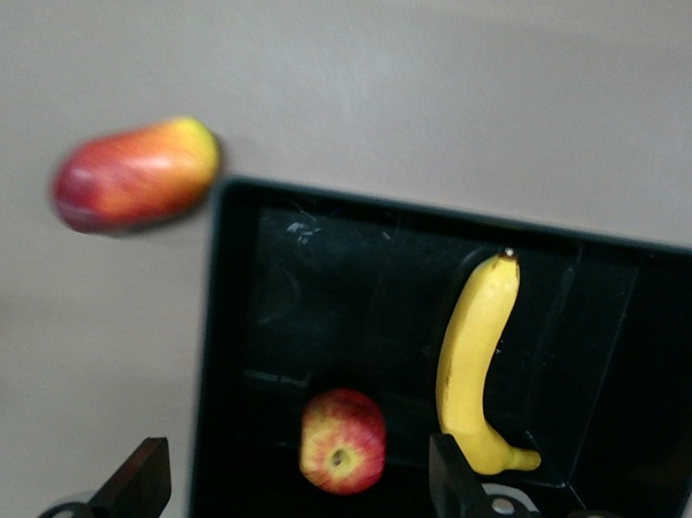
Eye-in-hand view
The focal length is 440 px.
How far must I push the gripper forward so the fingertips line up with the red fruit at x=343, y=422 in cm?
Roughly 15 cm.
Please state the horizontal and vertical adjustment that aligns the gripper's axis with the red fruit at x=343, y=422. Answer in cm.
2 cm to the right and 6 cm down.
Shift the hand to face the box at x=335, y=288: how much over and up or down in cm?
1 cm to the right and 4 cm up.
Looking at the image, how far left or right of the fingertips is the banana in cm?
12 cm to the right.
